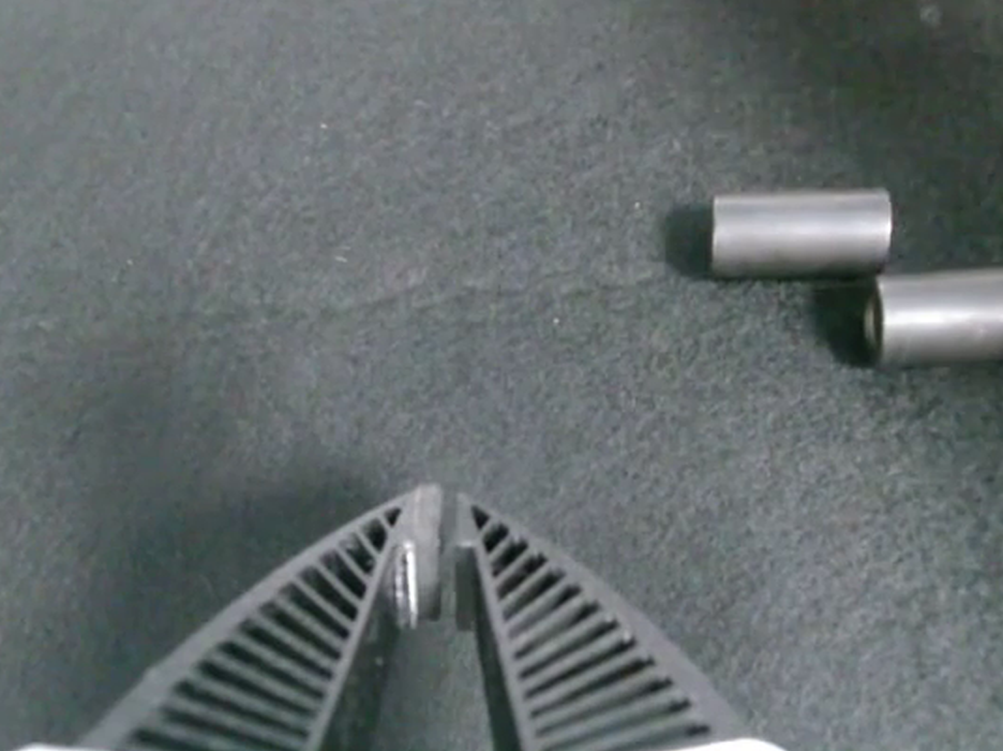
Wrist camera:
What's the sleeve's width? 1.7 cm
wondering how long the sleeve is 3.5 cm
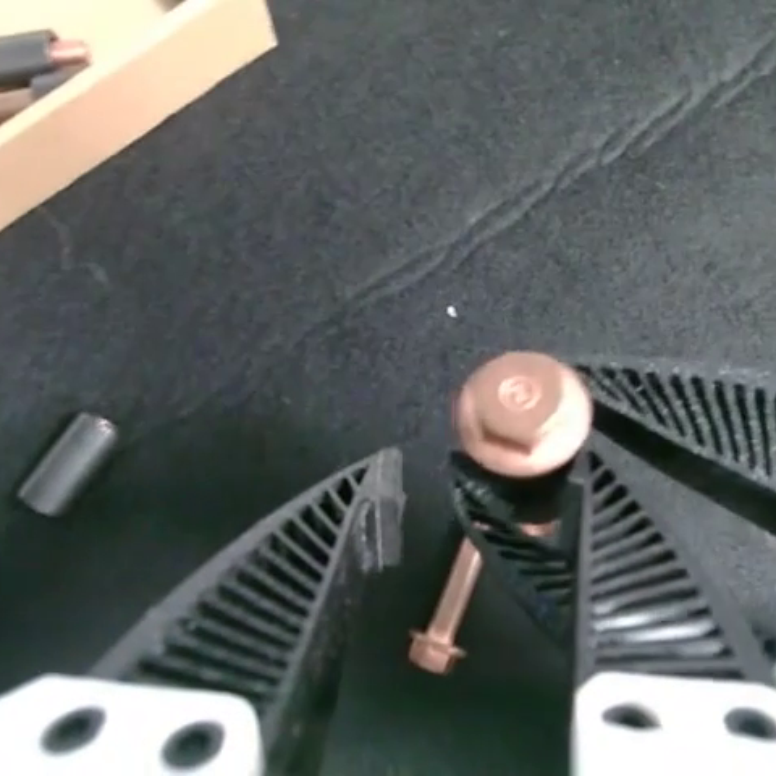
What's the small grey sleeve's width? 1.7 cm
wondering how long the small grey sleeve is 4.1 cm
